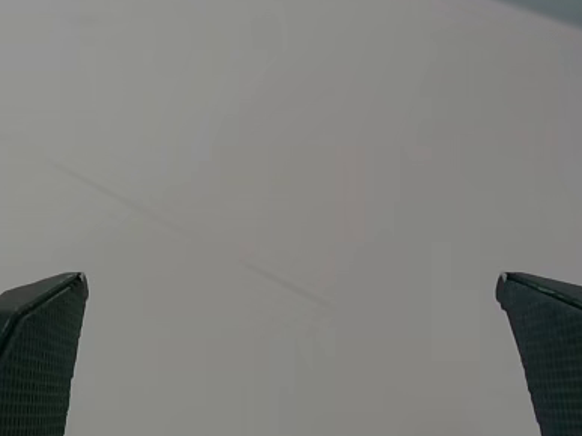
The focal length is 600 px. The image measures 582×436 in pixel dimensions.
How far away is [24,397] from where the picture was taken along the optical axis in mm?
71

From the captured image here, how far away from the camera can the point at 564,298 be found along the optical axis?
0.290 feet

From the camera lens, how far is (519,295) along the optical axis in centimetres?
10.1

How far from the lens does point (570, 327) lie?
0.282 ft

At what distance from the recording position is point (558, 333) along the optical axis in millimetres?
89

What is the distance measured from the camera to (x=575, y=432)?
0.278 feet

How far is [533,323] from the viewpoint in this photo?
0.097 m

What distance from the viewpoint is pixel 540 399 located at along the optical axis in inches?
3.70
